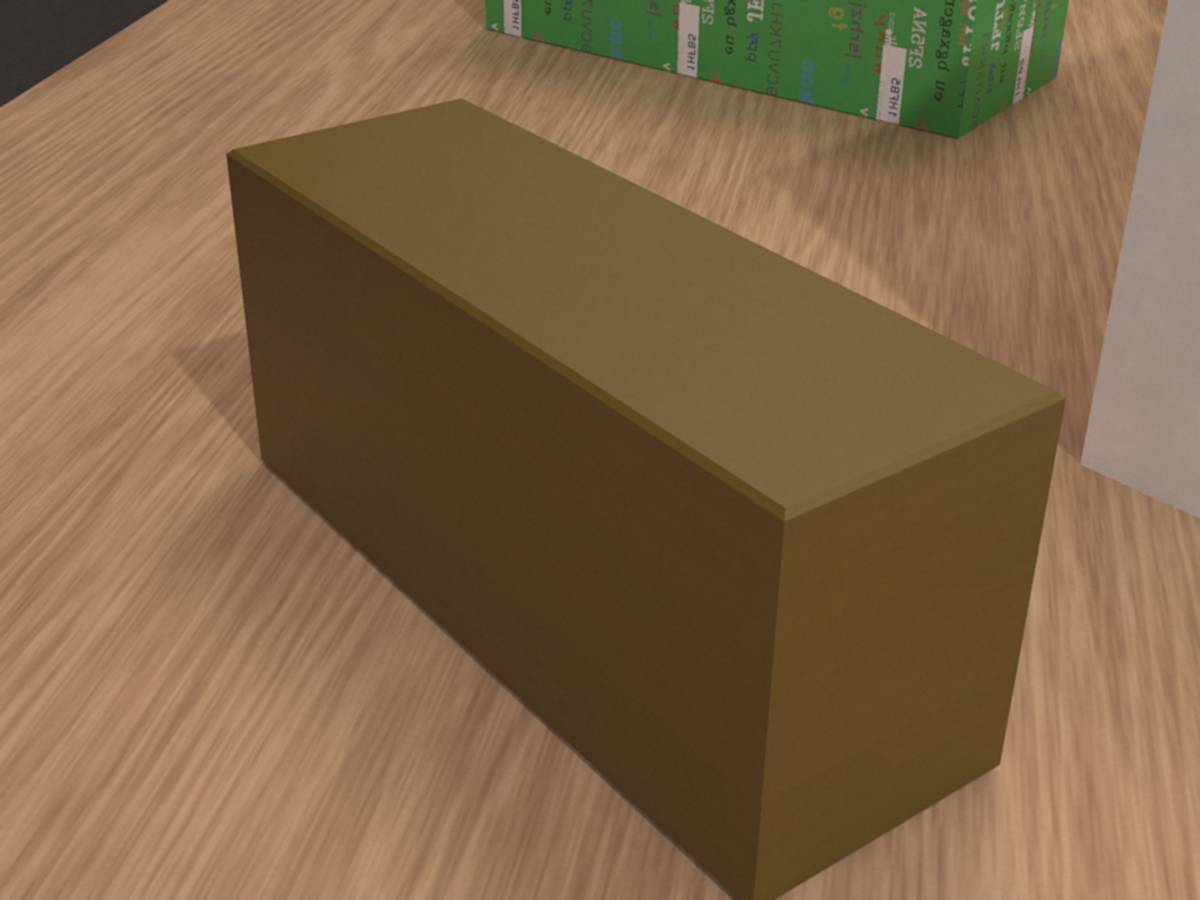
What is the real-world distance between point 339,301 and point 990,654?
0.362 feet

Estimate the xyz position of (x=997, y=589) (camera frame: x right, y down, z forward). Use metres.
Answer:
(0.051, 0.018, 0.207)

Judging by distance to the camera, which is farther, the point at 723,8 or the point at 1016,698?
the point at 723,8

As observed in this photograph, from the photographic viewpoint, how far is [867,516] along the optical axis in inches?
7.20

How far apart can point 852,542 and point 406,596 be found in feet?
0.332

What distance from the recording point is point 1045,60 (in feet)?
1.590

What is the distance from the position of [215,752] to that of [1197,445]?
172mm

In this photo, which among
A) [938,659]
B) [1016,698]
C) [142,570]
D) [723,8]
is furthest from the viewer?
[723,8]

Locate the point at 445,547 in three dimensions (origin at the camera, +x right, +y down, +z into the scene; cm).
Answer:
(-2.3, 1.5, 24.5)

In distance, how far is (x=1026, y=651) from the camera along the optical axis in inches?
9.93

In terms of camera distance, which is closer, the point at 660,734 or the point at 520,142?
the point at 660,734

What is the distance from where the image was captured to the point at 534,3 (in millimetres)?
519

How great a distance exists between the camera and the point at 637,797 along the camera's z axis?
0.220 metres

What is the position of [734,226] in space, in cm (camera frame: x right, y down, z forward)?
(3.3, -5.5, 39.6)

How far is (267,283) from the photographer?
270mm

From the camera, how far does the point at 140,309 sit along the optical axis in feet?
1.159

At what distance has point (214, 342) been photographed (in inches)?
13.39

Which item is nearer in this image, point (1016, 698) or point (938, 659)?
point (938, 659)

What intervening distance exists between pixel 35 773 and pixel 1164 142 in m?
0.201

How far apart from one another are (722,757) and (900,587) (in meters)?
0.030

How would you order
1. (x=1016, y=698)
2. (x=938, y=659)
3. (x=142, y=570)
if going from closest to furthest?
(x=938, y=659) → (x=1016, y=698) → (x=142, y=570)

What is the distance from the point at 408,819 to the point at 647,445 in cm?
6.6

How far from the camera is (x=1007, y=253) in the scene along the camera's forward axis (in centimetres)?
38.4
